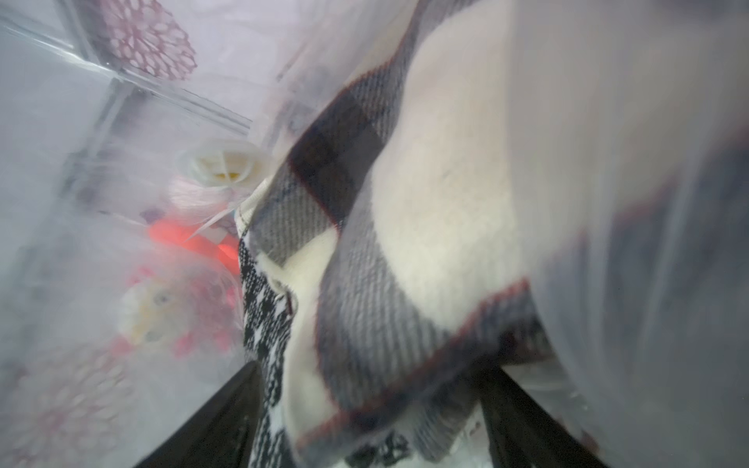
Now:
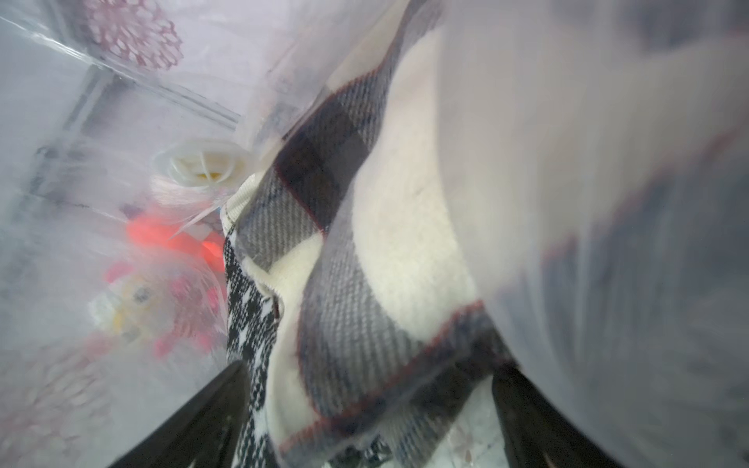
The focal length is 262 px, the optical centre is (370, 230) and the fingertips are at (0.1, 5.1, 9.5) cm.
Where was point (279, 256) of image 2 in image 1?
[293, 251]
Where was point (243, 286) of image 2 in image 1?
[257, 286]
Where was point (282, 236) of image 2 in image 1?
[296, 231]
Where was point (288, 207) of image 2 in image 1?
[302, 202]
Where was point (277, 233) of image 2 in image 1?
[292, 228]
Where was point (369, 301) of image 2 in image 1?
[393, 289]
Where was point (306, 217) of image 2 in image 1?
[319, 212]
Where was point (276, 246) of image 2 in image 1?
[290, 241]
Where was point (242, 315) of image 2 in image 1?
[257, 314]
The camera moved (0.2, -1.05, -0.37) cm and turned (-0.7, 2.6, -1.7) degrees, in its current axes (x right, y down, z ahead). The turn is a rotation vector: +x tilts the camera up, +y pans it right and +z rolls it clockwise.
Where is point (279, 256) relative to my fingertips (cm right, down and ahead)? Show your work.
Same point in image 1: (293, 251)
Lens distortion: small, but non-square pixels can throw off triangulation
Depth ≈ 15.4 cm
Right of the camera = (x - centre x) × depth / focal length = (279 - 370) × 15.4 / 262 = -5.3 cm
Down from the camera = (y - centre y) × depth / focal length = (256 - 230) × 15.4 / 262 = 1.5 cm
Offset = (right, down, depth) - fingertips = (-5.3, 1.5, 15.4) - (0.1, 5.1, 9.5) = (-5.4, -3.6, 5.9) cm
Between the fingers? no
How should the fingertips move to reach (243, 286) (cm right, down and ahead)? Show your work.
Same point in image 1: (257, 286)
Lens distortion: small, but non-square pixels can throw off triangulation
Depth ≈ 28.0 cm
Right of the camera ≈ -13.6 cm
Down from the camera ≈ 5.6 cm
Offset = (right, down, depth) - fingertips = (-13.6, 5.6, 28.0) - (0.1, 5.1, 9.5) = (-13.7, 0.5, 18.5) cm
Between the fingers? no
